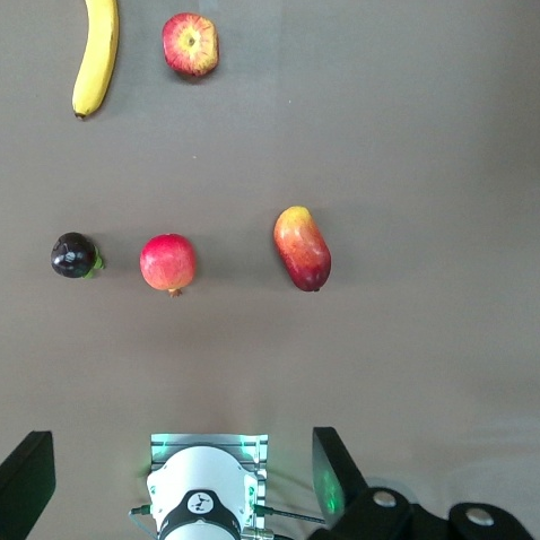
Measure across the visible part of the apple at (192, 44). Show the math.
Real size ≈ 6.3 cm
Edge pixels: (163, 44), (217, 44)
Apparent size = 217 - 163 = 54 px
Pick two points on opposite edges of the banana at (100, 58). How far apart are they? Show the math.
Real size ≈ 3.6 cm
Edge pixels: (84, 56), (114, 60)
Apparent size = √((114 - 84)² + (60 - 56)²) = 30 px
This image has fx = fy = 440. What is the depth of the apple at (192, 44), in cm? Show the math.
Depth = focal length · real size / apparent size = 440 · 6.3 / 54 = 51.3 cm
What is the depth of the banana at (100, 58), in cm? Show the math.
Depth = focal length · real size / apparent size = 440 · 3.6 / 30 = 52.8 cm
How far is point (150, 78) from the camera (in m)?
0.569
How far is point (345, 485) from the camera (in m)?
0.114
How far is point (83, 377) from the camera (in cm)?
69.9
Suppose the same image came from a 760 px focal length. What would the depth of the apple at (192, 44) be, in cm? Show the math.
Depth = focal length · real size / apparent size = 760 · 6.3 / 54 = 88.7 cm
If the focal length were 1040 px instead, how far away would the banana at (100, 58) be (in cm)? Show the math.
Depth = focal length · real size / apparent size = 1040 · 3.6 / 30 = 124.8 cm
